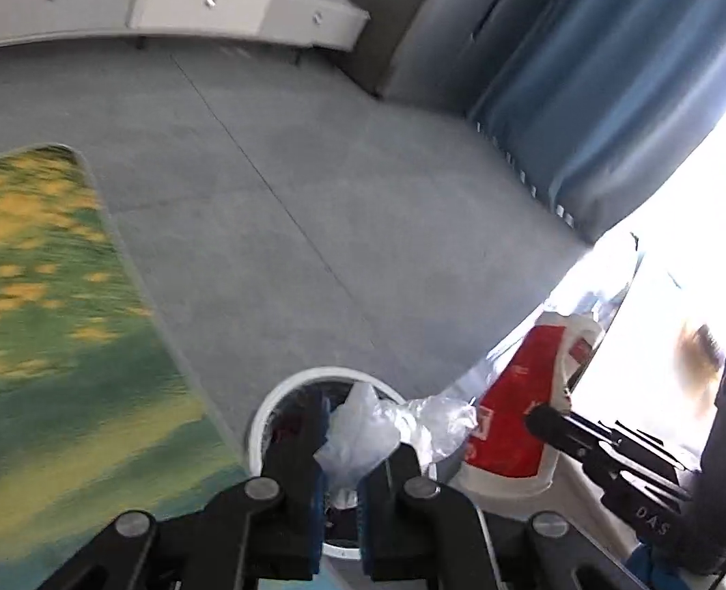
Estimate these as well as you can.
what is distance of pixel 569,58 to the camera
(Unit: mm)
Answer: 1867 mm.
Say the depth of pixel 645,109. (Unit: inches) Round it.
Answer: 66 in.
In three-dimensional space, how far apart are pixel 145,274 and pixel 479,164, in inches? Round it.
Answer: 70 in.
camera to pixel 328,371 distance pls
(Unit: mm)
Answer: 533 mm.
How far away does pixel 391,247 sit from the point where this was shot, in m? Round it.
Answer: 1.24 m.
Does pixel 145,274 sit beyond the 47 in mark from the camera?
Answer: No.
